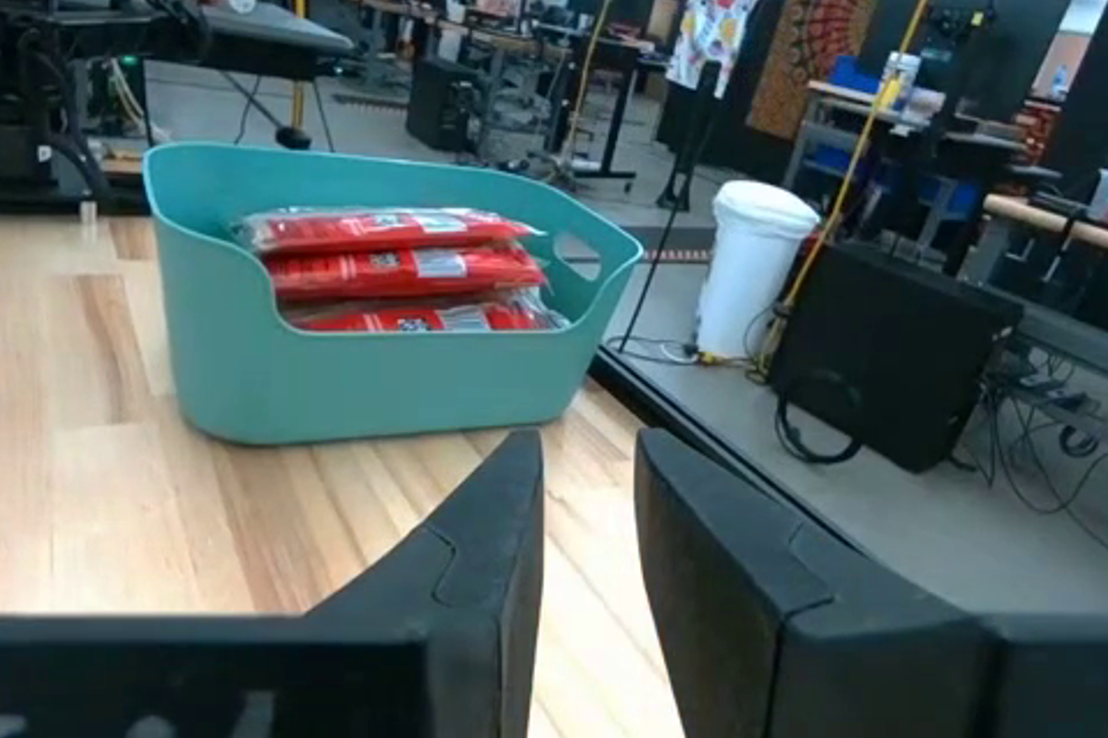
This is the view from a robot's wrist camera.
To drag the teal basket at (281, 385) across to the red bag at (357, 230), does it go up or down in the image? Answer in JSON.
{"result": "up"}
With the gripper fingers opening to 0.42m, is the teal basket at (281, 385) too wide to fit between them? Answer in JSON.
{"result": false}
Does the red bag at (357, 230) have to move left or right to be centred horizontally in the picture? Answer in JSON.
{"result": "right"}
